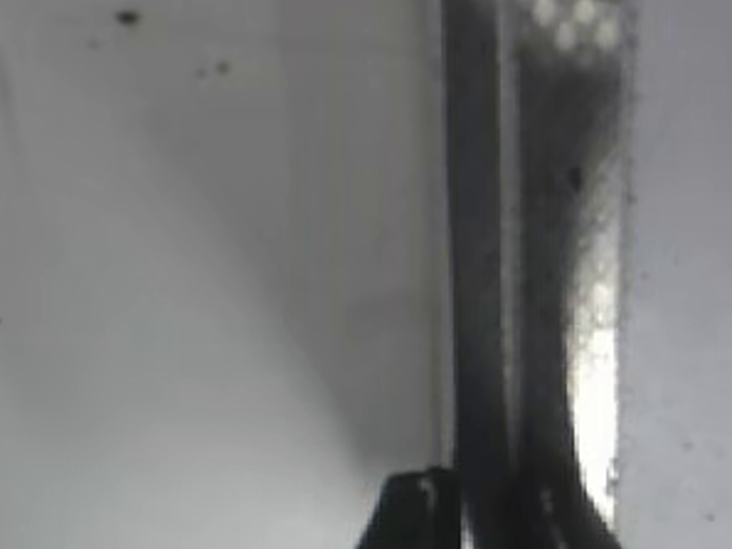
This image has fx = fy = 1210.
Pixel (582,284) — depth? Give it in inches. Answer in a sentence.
Looking through the camera, pixel (582,284) is about 4.3 inches away.

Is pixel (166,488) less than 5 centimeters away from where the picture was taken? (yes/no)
No

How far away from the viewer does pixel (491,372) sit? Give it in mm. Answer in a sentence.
The range from the camera to pixel (491,372) is 113 millimeters.

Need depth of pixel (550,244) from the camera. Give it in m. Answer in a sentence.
From where the picture was taken, pixel (550,244) is about 0.107 meters away.

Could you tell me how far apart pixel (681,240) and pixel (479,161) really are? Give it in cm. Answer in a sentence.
Pixel (681,240) and pixel (479,161) are 2.0 centimeters apart.

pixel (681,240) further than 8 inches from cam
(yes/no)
No

